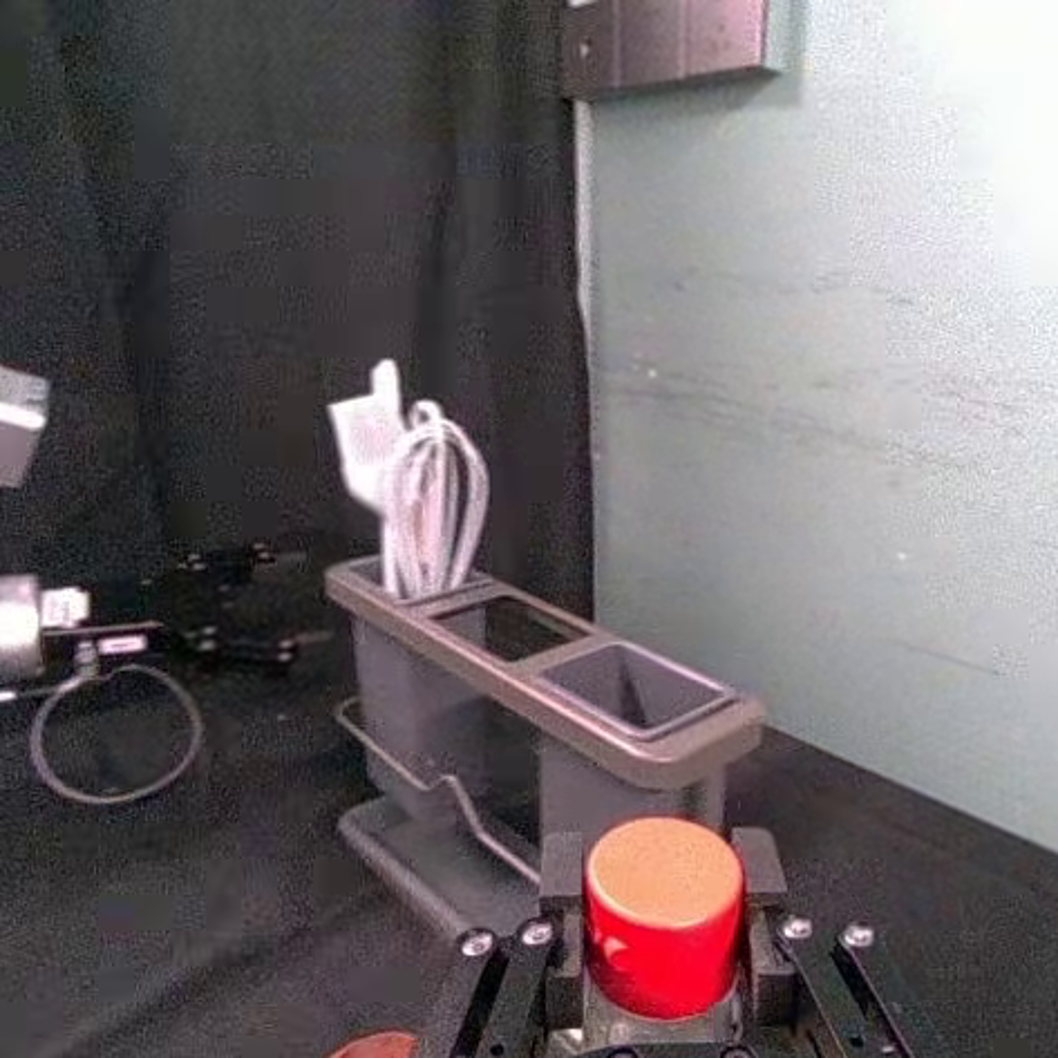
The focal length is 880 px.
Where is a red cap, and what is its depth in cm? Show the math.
Position in the image: (660, 913)
Edge pixels: (587, 919), (743, 919)
Apparent size = 743 - 587 = 156 px
Physical size ≈ 2.5 cm
Distance = focal length * physical size / apparent size = 880 * 2.5 / 156 = 14.1 cm
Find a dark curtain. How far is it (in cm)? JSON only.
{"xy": [240, 269], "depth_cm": 88.0}
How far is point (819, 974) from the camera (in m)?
0.129
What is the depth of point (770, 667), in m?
0.990
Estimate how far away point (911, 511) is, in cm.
83.0
